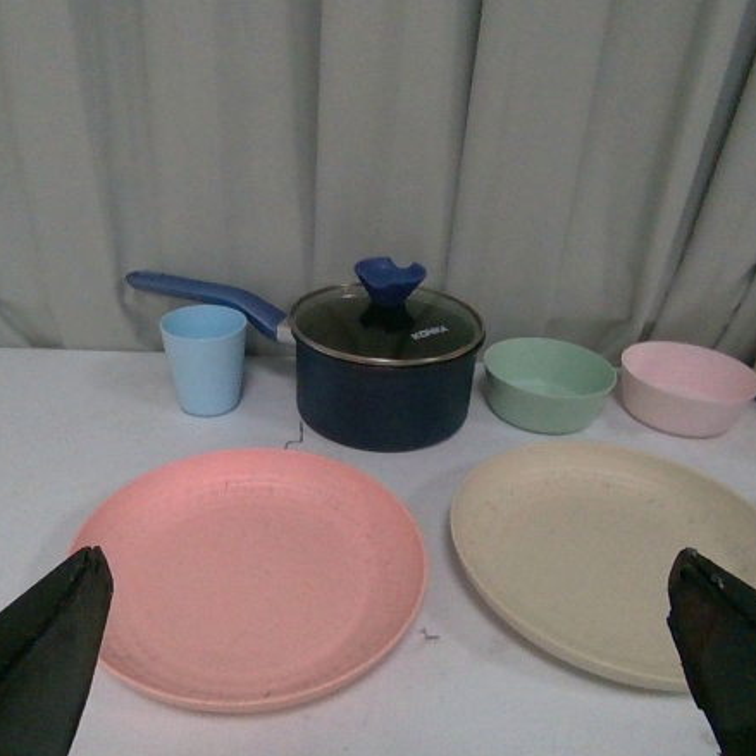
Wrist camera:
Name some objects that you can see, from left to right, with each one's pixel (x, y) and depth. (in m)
light blue cup: [204, 345]; 0.580 m
pink plate: [247, 581]; 0.447 m
dark blue saucepan: [395, 334]; 0.565 m
green bowl: [534, 384]; 0.681 m

